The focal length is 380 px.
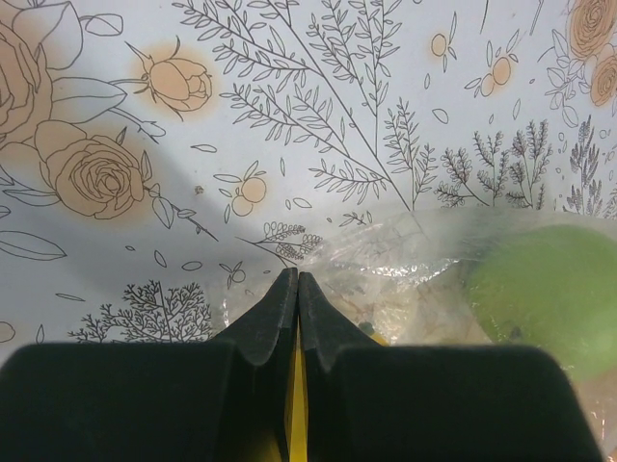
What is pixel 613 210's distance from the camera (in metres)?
0.274

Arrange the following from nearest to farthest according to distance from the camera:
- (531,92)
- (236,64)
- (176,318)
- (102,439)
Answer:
(102,439), (236,64), (176,318), (531,92)

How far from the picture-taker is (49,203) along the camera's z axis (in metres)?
0.116

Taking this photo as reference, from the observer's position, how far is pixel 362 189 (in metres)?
0.166

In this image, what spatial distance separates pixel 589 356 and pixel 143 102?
0.216 metres

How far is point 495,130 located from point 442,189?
0.131ft

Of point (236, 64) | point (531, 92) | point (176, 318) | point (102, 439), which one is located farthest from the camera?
point (531, 92)

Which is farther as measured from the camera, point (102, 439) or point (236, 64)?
point (236, 64)

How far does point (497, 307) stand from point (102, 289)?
18.4 centimetres

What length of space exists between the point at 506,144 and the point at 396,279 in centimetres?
9.1

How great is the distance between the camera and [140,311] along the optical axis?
142mm

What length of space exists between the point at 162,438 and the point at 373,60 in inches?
5.83

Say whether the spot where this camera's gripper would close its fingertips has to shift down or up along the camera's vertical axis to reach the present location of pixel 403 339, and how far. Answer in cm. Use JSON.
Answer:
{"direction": "down", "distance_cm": 4.5}

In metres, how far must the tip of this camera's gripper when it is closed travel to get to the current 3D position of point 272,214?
0.028

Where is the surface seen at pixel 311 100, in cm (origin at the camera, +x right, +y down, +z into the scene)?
(0.4, -5.0, 14.0)

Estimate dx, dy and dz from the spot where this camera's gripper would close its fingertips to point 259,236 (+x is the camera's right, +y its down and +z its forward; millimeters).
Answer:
(-15, -17, 3)

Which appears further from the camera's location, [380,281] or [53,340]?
[380,281]

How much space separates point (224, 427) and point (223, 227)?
0.383 feet

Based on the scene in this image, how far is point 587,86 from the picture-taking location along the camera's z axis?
20.8 cm

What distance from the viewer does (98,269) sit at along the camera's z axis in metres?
0.130

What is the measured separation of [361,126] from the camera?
154 mm

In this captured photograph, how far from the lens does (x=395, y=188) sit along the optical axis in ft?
0.572

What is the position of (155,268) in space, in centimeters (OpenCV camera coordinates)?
(-5.3, 1.2, 13.8)

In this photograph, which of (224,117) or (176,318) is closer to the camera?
(224,117)

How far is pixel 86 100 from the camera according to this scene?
0.110m

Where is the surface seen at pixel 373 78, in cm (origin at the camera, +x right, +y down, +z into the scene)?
(2.9, -6.1, 14.8)

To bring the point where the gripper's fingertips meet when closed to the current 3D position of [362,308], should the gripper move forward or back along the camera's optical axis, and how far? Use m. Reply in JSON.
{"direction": "forward", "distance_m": 0.047}
